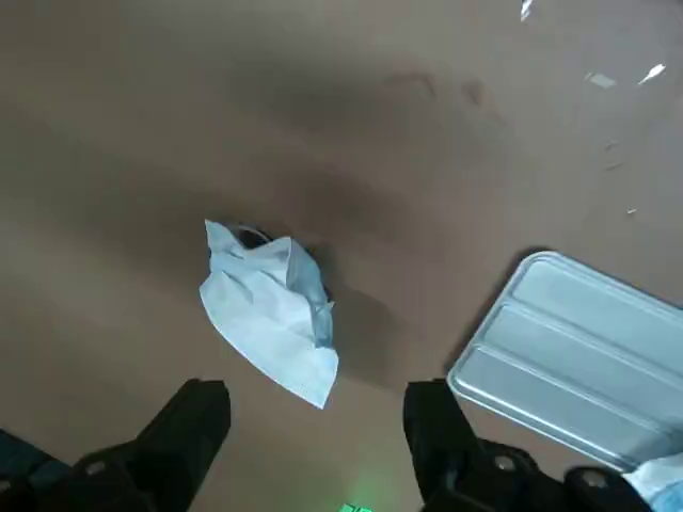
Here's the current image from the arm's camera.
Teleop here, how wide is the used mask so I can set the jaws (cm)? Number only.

10.4

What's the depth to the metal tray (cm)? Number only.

32.4

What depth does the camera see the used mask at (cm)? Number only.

33.8

